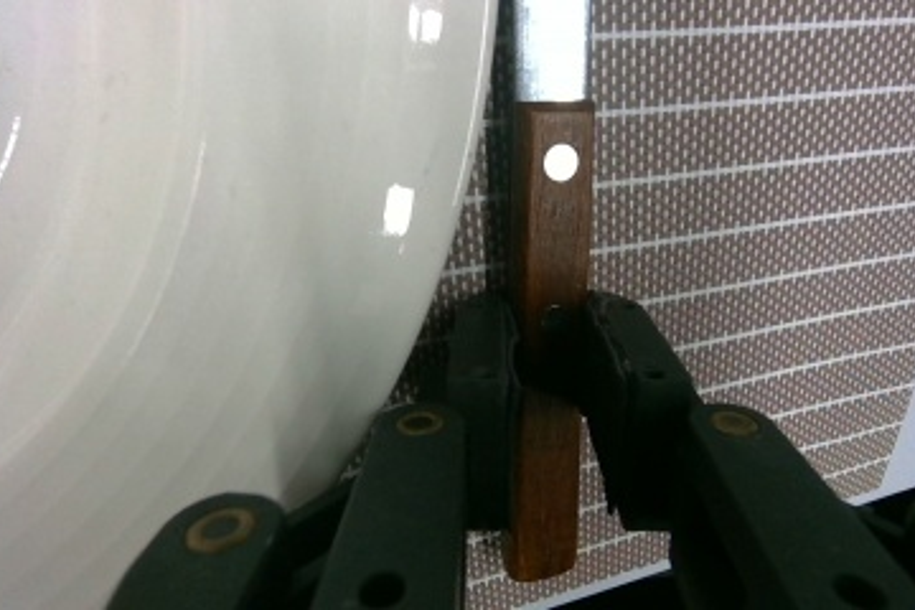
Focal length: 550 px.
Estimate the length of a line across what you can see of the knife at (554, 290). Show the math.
True size ≈ 1.1 cm
Opposite edges: (515, 290), (586, 291)
Size in pixels = √((586 - 515)² + (291 - 290)²) = 71 px
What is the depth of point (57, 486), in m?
0.063
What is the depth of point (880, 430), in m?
0.151
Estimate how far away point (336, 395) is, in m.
0.063
